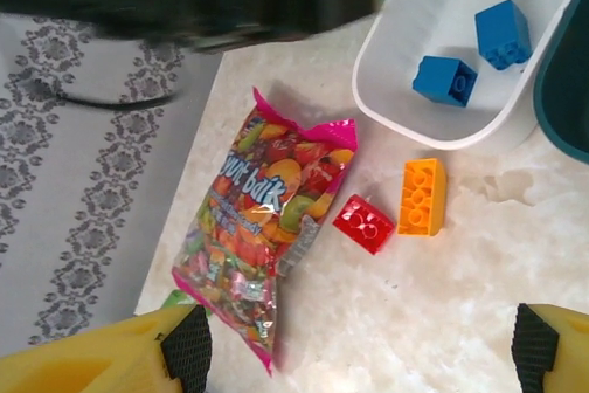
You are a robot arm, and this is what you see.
Prompt: Which direction, left or right, is a sideways-moving arm going if it passes over the blue lego @ (504, 43) before the red lego @ (361, 221)?
Response: left

Prompt: If the red lego @ (361, 221) is dragged toward the blue lego @ (504, 43), which side of the red lego @ (361, 221) leads, left or right?
Response: right

Prompt: If the screen darkens row by row starting at the bottom, which of the red lego @ (361, 221) or the blue lego @ (504, 43) goes dark first?
Response: the red lego

